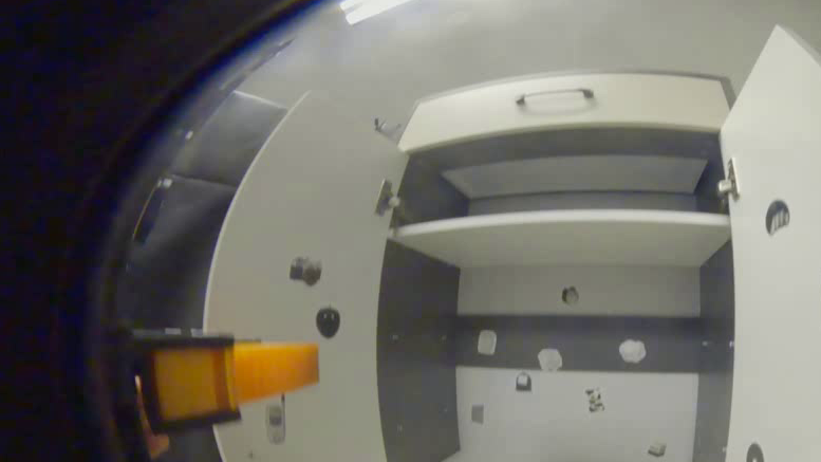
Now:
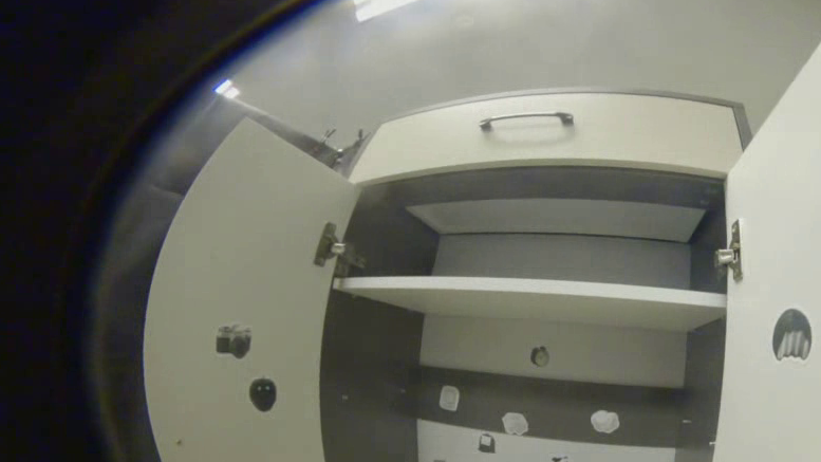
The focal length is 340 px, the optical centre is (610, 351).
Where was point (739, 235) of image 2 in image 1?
[733, 169]
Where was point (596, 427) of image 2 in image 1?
[624, 357]
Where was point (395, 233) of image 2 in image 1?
[434, 195]
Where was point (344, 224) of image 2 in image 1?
[398, 182]
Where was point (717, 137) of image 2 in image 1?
[710, 102]
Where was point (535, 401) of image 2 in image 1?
[567, 336]
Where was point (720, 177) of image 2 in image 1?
[714, 131]
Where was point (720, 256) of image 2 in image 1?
[720, 187]
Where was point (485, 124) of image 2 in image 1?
[520, 99]
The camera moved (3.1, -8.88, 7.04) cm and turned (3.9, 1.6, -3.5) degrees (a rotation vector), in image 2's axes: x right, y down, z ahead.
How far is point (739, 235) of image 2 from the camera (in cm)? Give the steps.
In image 1: (733, 169)
Lens distortion: too large to triangulate
Depth by eye ≈ 27.2 cm
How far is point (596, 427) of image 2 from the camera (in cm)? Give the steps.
In image 1: (624, 357)
Lens distortion: too large to triangulate
Depth by eye ≈ 57.4 cm
